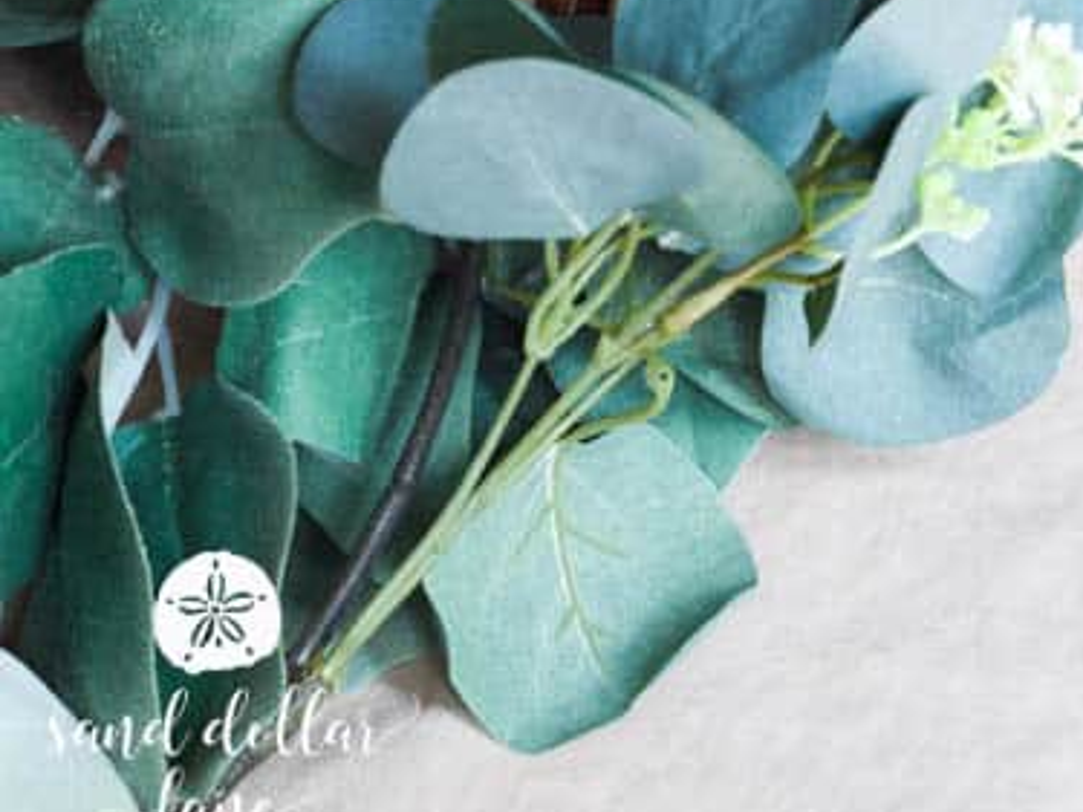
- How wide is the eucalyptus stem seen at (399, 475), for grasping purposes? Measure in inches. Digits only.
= 0.2
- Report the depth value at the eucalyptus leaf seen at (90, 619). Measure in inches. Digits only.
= 28.3
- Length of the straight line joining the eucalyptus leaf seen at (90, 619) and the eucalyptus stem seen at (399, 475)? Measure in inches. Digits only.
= 2.3
